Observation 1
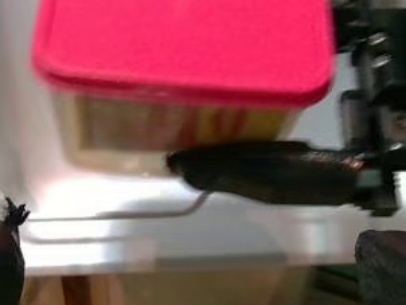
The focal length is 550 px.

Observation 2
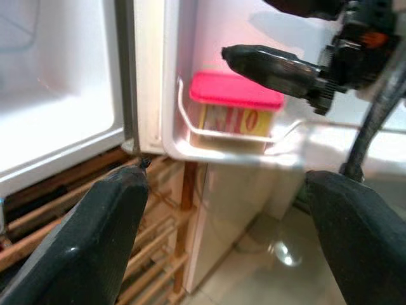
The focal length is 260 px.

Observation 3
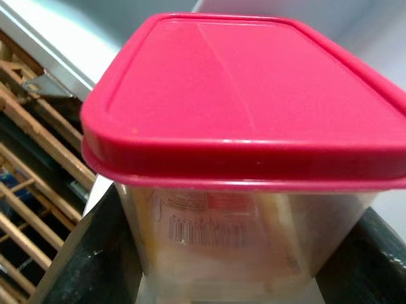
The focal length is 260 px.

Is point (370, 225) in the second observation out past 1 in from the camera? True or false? True
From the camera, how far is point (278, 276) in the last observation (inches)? 2.8 in
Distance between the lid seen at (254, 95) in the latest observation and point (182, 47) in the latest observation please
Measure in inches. 1.1 in
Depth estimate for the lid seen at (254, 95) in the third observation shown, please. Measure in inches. 2.1 in
